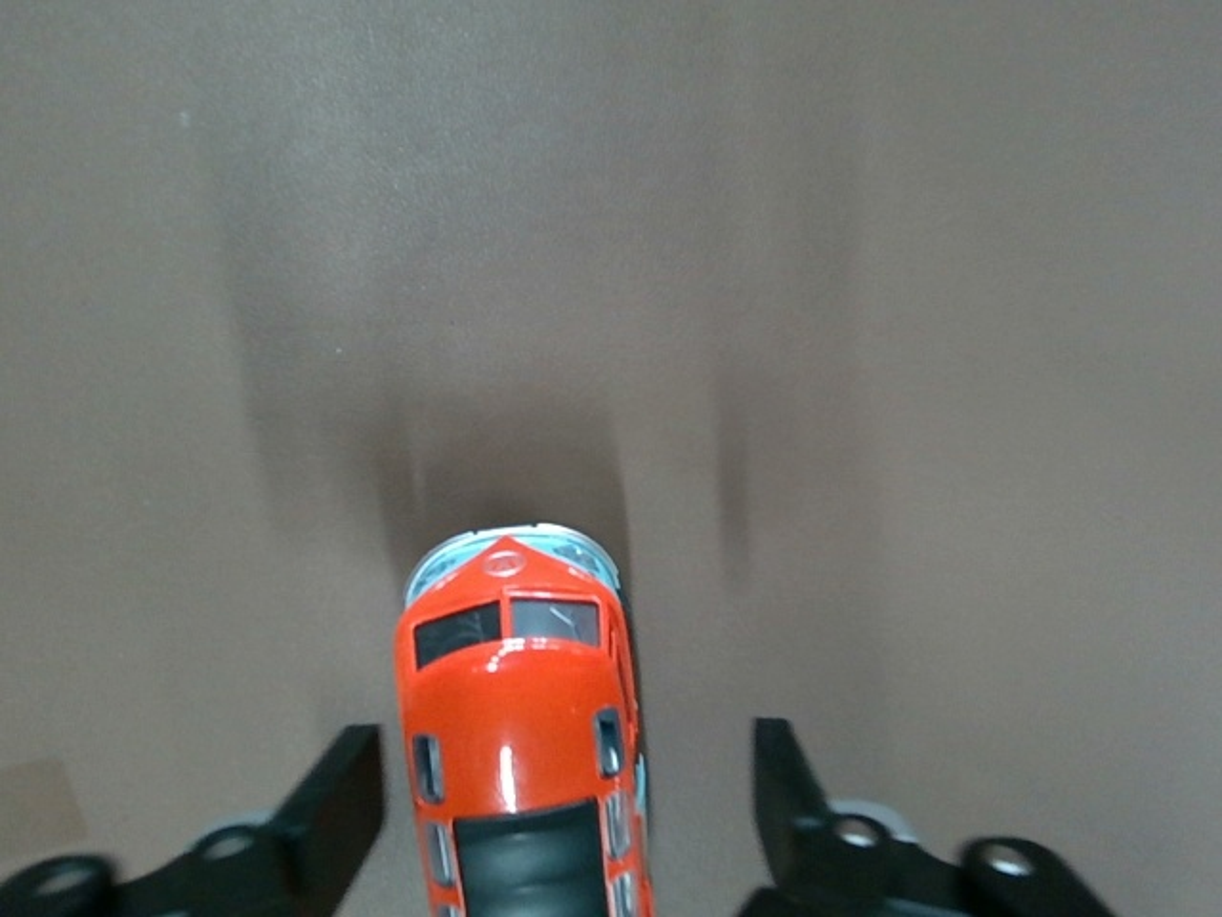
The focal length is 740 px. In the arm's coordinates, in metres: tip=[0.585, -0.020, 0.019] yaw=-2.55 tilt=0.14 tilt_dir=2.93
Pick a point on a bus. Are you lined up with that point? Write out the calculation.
Bus: at (516, 744)
Spot straight below the gripper: (570, 746)
Gap right in the image ~ -0.010 m
Gap up in the image ~ 0.018 m
Image right, in the arm's axes = (cos(yaw), sin(yaw)) = (cos(-2.55), sin(-2.55)) = (-0.830, -0.558)
Image up, in the arm's axes = (-sin(yaw), cos(yaw)) = (0.558, -0.830)
Move = gap right * image right + gap up * image up = -0.010 * (-0.830, -0.558) + 0.018 * (0.558, -0.830) = (0.018, -0.009) m
Target = tip + move = (0.585, -0.020) + (0.018, -0.009) = (0.603, -0.029) m
Length of the move = sqrt(0.018**2 + (-0.009)**2) = 0.02012 m
Lined up (within 0.02 m)? 0.02012 >= 0.02, so no
